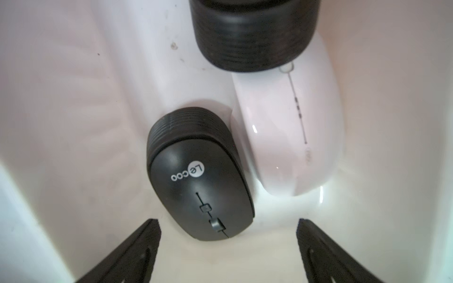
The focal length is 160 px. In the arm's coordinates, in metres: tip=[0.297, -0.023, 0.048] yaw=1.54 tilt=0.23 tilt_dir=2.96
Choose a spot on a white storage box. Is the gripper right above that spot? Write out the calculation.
White storage box: pixel (49, 122)
Spot straight below the gripper: (227, 214)
Error right in the picture ≈ -0.080 m
Error up in the picture ≈ 0.062 m
Picture right, in the arm's axes = (cos(yaw), sin(yaw)) = (cos(1.54), sin(1.54)) = (0.031, 1.000)
Picture up, in the arm's axes = (-sin(yaw), cos(yaw)) = (-1.000, 0.031)
Move = error right × picture right + error up × picture up = -0.080 × (0.031, 1.000) + 0.062 × (-1.000, 0.031) = (-0.064, -0.078) m
New position = tip + move = (0.297, -0.023) + (-0.064, -0.078) = (0.233, -0.101) m
Length of the move = √((-0.064)² + (-0.078)²) = 0.101 m
Lined up (within 0.02 m)? 0.101 ≥ 0.02, so no
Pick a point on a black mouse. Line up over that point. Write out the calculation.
Black mouse: pixel (198, 186)
Spot straight below the gripper: (227, 214)
Error right in the picture ≈ -0.018 m
Error up in the picture ≈ 0.023 m
Picture right, in the arm's axes = (cos(yaw), sin(yaw)) = (cos(1.54), sin(1.54)) = (0.031, 1.000)
Picture up, in the arm's axes = (-sin(yaw), cos(yaw)) = (-1.000, 0.031)
Move = error right × picture right + error up × picture up = -0.018 × (0.031, 1.000) + 0.023 × (-1.000, 0.031) = (-0.024, -0.017) m
New position = tip + move = (0.297, -0.023) + (-0.024, -0.017) = (0.273, -0.040) m
Length of the move = √((-0.024)² + (-0.017)²) = 0.029 m
Lined up already (within 0.02 m)? 0.029 ≥ 0.02, so no
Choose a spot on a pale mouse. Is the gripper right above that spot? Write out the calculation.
Pale mouse: pixel (289, 137)
Spot straight below the gripper: (227, 214)
Error right in the picture ≈ 0.034 m
Error up in the picture ≈ 0.052 m
Picture right, in the arm's axes = (cos(yaw), sin(yaw)) = (cos(1.54), sin(1.54)) = (0.031, 1.000)
Picture up, in the arm's axes = (-sin(yaw), cos(yaw)) = (-1.000, 0.031)
Move = error right × picture right + error up × picture up = 0.034 × (0.031, 1.000) + 0.052 × (-1.000, 0.031) = (-0.051, 0.036) m
New position = tip + move = (0.297, -0.023) + (-0.051, 0.036) = (0.246, 0.013) m
Length of the move = √((-0.051)² + 0.036²) = 0.062 m
Lined up (within 0.02 m)? 0.062 ≥ 0.02, so no
